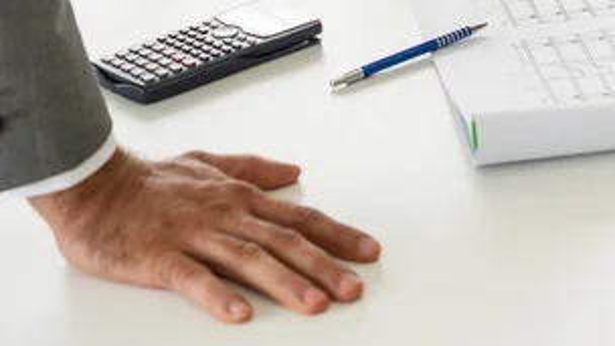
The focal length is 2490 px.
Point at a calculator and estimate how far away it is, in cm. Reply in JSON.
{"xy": [205, 51], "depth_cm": 183.1}
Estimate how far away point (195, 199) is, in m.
1.627
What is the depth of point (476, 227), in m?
1.639
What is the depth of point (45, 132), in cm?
160.0
